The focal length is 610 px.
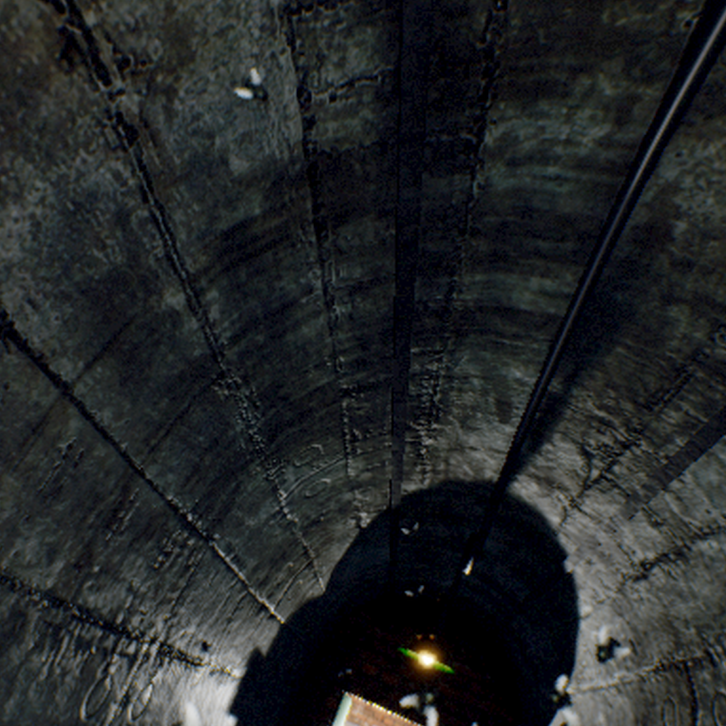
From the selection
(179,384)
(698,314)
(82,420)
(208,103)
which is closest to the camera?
(208,103)

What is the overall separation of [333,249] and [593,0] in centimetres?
64

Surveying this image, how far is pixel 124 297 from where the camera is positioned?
1.10 m

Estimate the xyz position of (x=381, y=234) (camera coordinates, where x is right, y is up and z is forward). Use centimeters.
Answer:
(3, 28, 144)

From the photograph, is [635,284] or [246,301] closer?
[246,301]

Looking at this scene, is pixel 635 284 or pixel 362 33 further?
pixel 635 284

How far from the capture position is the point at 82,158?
894mm

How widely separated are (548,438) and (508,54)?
4.59 ft

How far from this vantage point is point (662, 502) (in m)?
2.01

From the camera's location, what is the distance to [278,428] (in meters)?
1.91

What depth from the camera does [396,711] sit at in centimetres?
448

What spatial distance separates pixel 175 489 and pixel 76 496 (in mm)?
399

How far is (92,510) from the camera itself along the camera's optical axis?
1240mm

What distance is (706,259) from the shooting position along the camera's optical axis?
1.37 metres

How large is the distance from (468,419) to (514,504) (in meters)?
0.74

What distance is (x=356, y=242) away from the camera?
4.72 feet

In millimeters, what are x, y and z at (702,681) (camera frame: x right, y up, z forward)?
(1099, -1051, 2013)

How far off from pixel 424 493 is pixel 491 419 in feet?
2.76

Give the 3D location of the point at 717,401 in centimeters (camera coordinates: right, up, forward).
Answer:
(87, -11, 160)

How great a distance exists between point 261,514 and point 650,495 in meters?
1.32

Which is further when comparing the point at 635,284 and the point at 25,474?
the point at 635,284

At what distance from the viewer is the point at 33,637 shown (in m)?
1.16

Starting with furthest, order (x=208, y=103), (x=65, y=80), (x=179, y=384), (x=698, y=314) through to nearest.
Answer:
(x=698, y=314)
(x=179, y=384)
(x=208, y=103)
(x=65, y=80)
